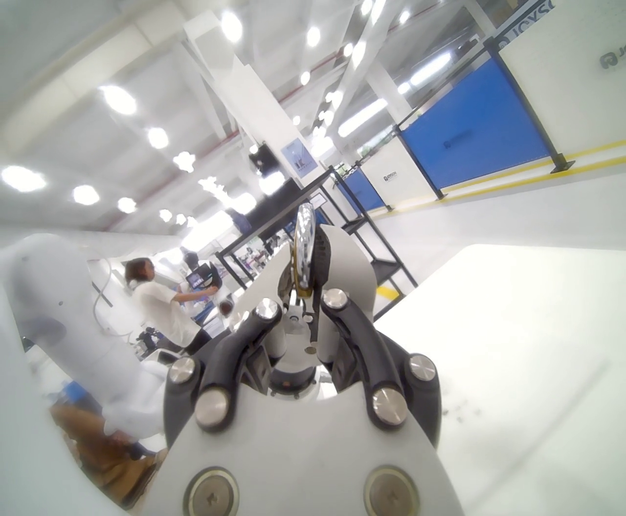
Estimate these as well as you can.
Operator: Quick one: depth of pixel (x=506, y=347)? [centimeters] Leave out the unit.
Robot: 36
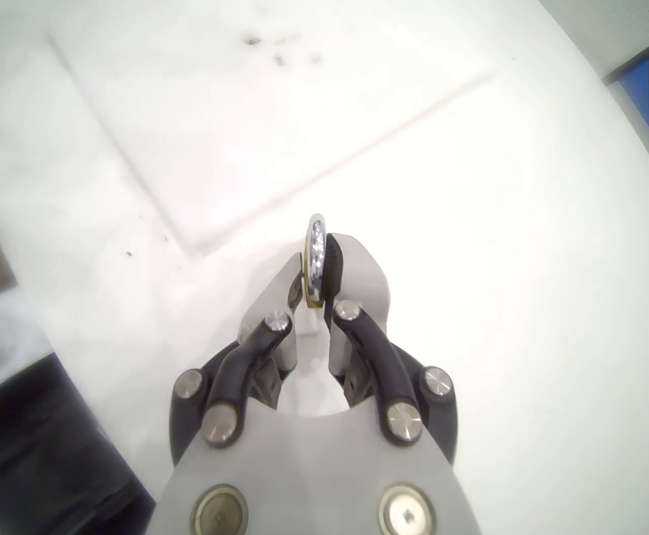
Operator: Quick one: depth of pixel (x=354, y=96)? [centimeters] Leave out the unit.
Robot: 18
